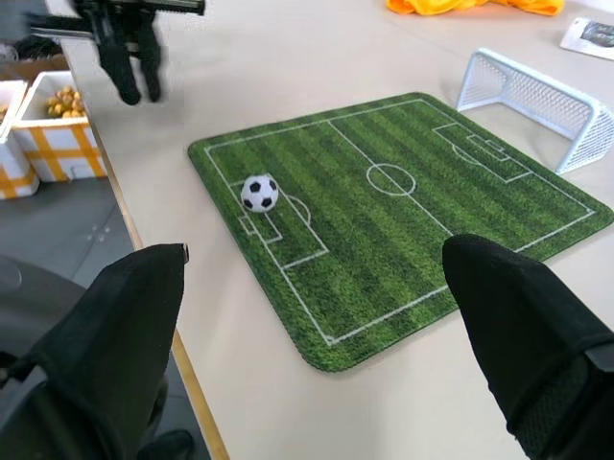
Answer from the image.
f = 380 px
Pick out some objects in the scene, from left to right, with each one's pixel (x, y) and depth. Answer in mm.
- small soccer ball: [259, 194], 230 mm
- green soccer field mat: [347, 258], 213 mm
- white toy soccer goal: [584, 133], 256 mm
- white plastic packet: [586, 35], 479 mm

